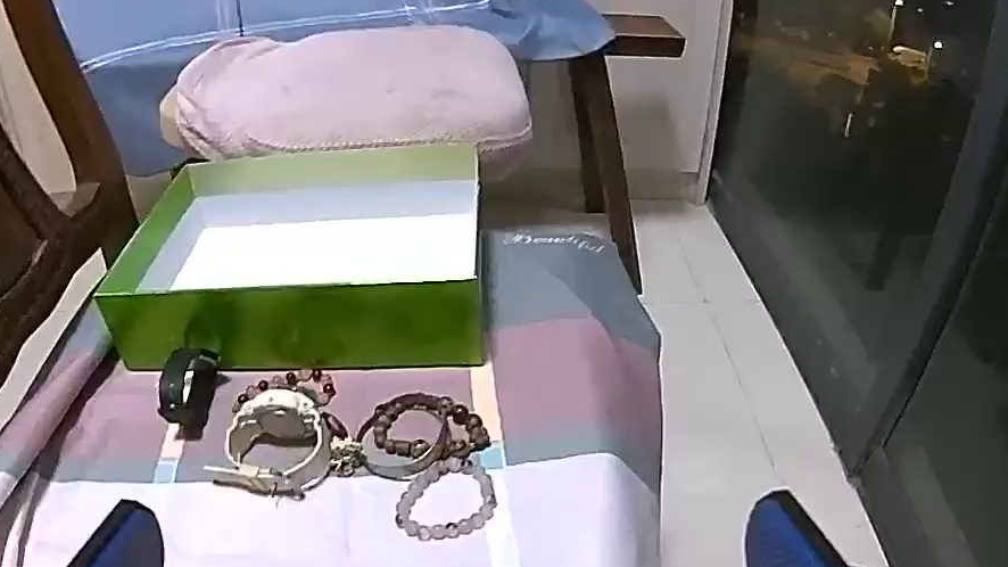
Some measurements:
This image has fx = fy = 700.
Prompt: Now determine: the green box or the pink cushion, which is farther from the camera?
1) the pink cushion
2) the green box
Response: 1

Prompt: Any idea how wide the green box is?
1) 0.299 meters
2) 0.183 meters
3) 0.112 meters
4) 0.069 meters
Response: 1

